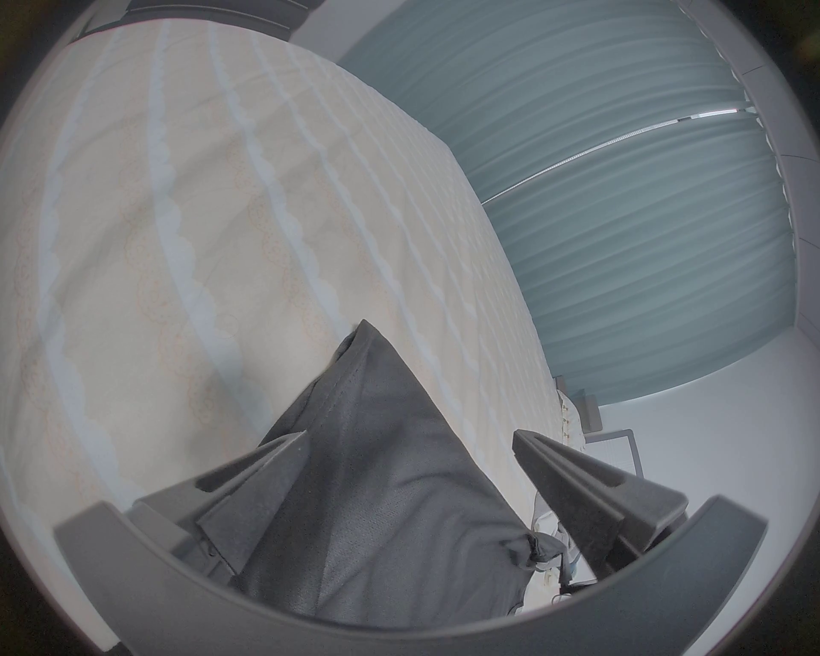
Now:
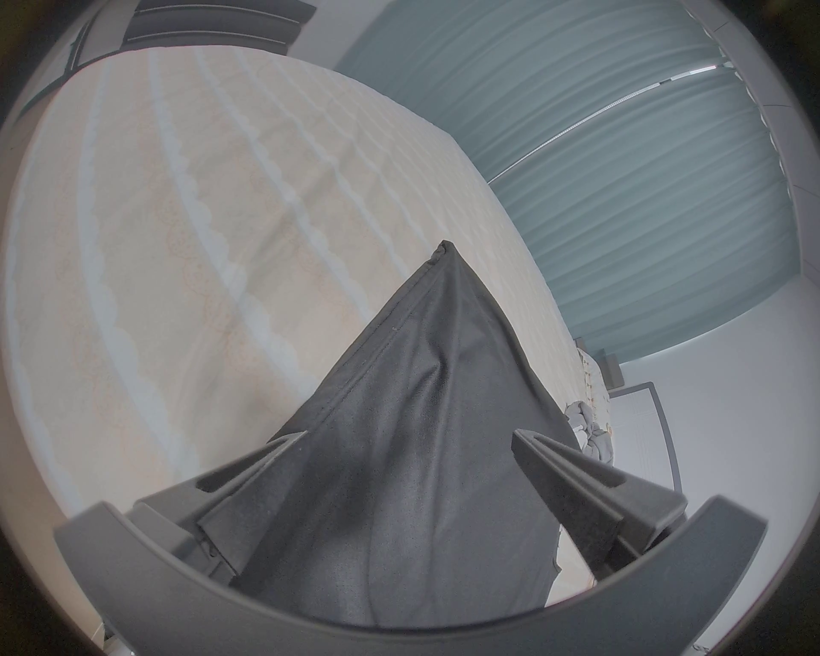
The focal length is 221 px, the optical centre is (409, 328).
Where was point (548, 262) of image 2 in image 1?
[537, 296]
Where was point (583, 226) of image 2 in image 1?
[580, 262]
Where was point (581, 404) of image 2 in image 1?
hidden
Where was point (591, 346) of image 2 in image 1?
[572, 385]
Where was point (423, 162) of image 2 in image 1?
[392, 169]
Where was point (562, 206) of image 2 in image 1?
[560, 238]
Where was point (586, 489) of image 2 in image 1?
on the gripper
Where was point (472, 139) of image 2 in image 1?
[471, 154]
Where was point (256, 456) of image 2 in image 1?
on the gripper
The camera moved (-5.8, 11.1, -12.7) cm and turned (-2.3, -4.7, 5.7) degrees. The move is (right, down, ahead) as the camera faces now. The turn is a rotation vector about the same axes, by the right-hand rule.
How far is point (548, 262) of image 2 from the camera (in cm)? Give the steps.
In image 1: (537, 296)
Lens distortion: too large to triangulate
Depth by eye ≈ 131.4 cm
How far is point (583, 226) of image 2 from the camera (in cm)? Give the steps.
In image 1: (580, 262)
Lens distortion: too large to triangulate
Depth by eye ≈ 108.5 cm
